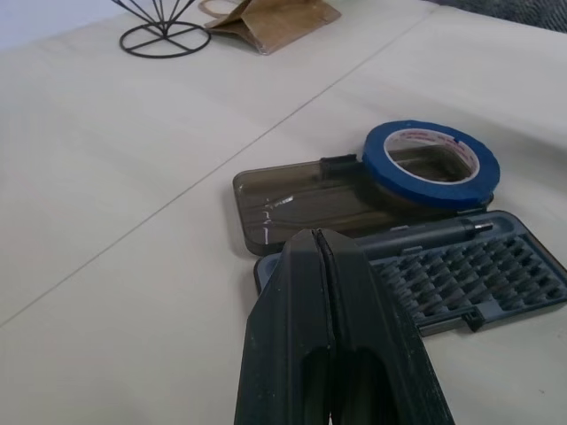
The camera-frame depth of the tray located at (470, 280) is 22.8 cm.
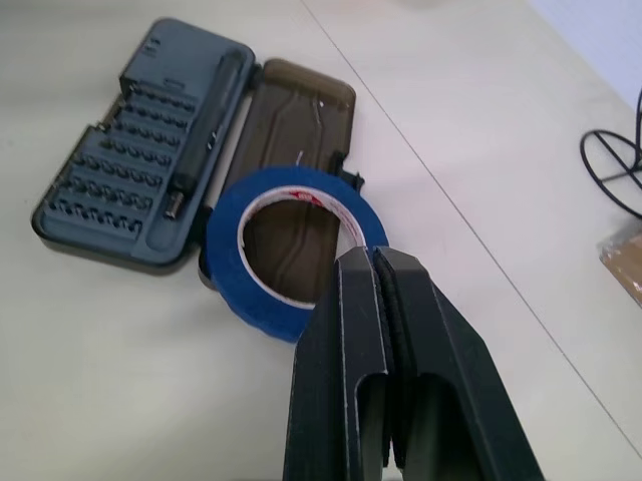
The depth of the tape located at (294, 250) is 25.9 cm.
